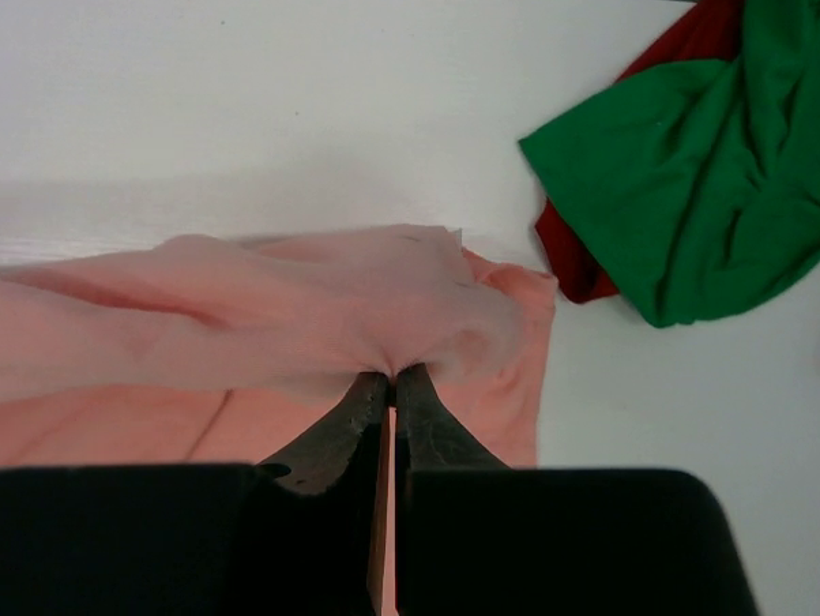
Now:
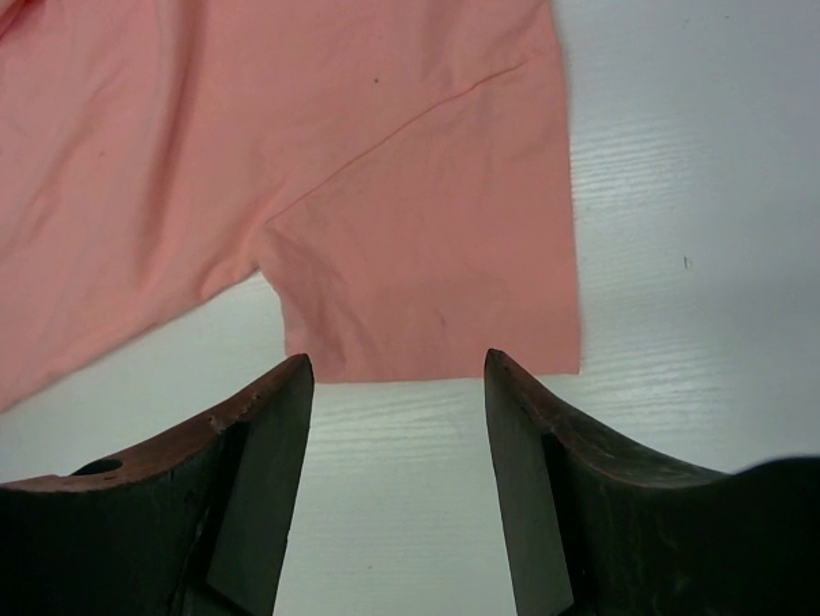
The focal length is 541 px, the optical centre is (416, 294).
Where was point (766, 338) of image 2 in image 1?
out of view
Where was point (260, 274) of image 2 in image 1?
out of view
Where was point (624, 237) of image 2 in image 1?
out of view
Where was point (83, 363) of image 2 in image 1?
out of view
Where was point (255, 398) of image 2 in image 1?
on the gripper
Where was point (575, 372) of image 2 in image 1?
out of view
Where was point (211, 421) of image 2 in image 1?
on the gripper
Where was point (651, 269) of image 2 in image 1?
out of view
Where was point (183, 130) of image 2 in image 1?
hidden
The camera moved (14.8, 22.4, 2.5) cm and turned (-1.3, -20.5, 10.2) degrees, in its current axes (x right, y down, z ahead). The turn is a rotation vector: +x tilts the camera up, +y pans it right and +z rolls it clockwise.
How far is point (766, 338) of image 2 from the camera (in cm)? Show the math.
Same point in image 1: out of view, so can't triangulate
Estimated depth ~ 28.5 cm
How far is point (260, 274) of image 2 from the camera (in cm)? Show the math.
Same point in image 1: out of view, so can't triangulate
Estimated depth ~ 34.0 cm
